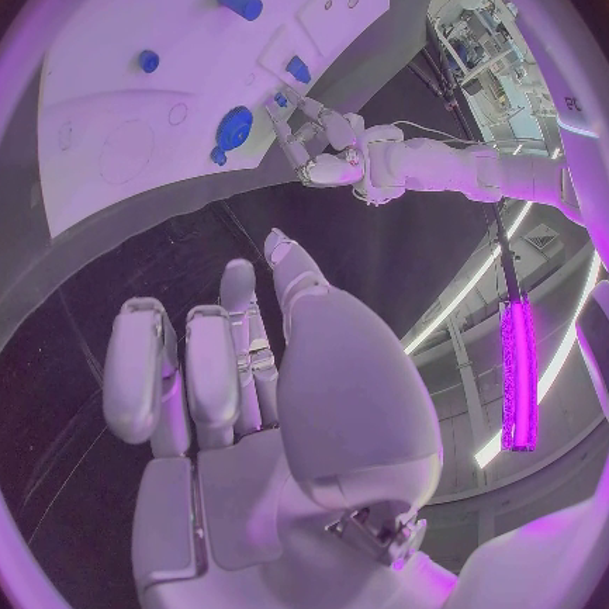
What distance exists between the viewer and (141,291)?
520 millimetres

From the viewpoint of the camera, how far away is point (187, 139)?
0.184 meters

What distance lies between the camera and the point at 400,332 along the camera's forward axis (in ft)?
3.825

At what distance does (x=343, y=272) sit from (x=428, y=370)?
2.394 meters

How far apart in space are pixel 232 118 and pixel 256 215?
71.3cm

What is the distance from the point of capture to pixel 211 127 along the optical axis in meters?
0.200

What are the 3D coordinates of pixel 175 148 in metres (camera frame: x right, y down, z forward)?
(-0.160, -0.160, 0.176)

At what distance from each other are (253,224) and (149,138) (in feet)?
2.578

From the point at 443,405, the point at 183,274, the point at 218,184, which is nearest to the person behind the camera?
the point at 218,184

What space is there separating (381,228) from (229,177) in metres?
0.814

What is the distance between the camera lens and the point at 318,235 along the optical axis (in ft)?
3.090

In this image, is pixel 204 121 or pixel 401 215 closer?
pixel 204 121

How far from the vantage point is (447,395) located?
2001mm

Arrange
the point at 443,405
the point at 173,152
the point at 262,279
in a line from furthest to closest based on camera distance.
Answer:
the point at 443,405, the point at 262,279, the point at 173,152

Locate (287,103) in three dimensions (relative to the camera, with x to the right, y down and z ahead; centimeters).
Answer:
(-2.7, -29.5, 27.6)

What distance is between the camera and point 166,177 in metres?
0.200

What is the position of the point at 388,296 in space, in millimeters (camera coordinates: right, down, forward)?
(504, -43, 1081)

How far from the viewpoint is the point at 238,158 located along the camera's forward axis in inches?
12.29

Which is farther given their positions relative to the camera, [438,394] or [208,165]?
[438,394]

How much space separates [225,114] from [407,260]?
3.486 feet

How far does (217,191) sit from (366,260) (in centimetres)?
82.5

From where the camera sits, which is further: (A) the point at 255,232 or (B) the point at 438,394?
(B) the point at 438,394

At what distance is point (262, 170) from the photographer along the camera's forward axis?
44.2cm
